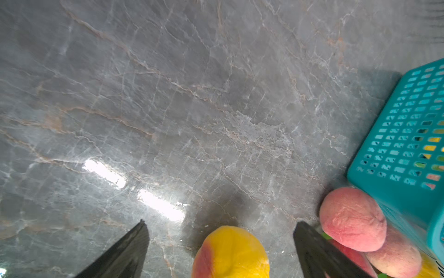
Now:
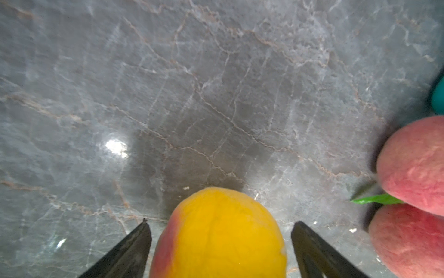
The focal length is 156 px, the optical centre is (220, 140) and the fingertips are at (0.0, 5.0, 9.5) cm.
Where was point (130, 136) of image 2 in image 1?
[182, 193]
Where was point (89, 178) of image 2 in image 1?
[152, 219]
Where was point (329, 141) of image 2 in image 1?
[291, 197]
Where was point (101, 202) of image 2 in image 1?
[154, 234]
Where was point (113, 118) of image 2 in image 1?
[176, 184]
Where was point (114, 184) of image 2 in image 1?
[165, 223]
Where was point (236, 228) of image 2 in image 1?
[243, 252]
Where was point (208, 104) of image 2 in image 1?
[227, 176]
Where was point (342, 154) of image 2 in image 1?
[299, 205]
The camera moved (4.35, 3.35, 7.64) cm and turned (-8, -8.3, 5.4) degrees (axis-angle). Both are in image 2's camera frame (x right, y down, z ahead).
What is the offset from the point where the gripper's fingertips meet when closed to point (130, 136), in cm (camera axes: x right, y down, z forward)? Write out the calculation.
In image 1: (182, 193)
Lens distortion: small
Without the rotation = (182, 193) rotated by (8, 8.3, -5.4) degrees = (210, 171)
Parallax in x = 210 − 130 = 80 px
Pixels from centre = 210 − 220 = -10 px
Depth = (focal length × move right − pixels from centre × move ahead) / parallax = (156 × 4.35 − (-10) × 7.64) / 80 = (678.6 − (-76.4)) / 80 = 755 / 80 = 9.4 cm
Right of the camera = (x − centre x) × depth / focal length = (130 − 220) × 9.4 / 156 = -5.4 cm
Down from the camera = (y − centre y) × depth / focal length = (136 − 140) × 9.4 / 156 = -0.2 cm
From the fingertips = (right, down, depth) − fingertips = (-5.4, -0.2, 9.4) − (0.0, 5.0, 9.5) = (-5.4, -5.2, -0.1) cm
If I closed now, would that point be between the fingertips? no
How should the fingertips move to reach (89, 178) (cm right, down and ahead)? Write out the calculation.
In image 1: (152, 219)
Lens distortion: small
Without the rotation = (152, 219) rotated by (8, 8.3, -5.4) degrees = (186, 195)
Parallax in x = 186 − 89 = 97 px
Pixels from centre = 186 − 220 = -34 px
Depth = (focal length × move right − pixels from centre × move ahead) / parallax = (156 × 4.35 − (-34) × 7.64) / 97 = (678.6 − (-259.76)) / 97 = 938.36 / 97 = 9.7 cm
Right of the camera ≈ -8.2 cm
Down from the camera ≈ 2.2 cm
From the fingertips = (right, down, depth) − fingertips = (-8.2, 2.2, 9.7) − (0.0, 5.0, 9.5) = (-8.2, -2.8, 0.2) cm
If I closed now, would that point be between the fingertips? no
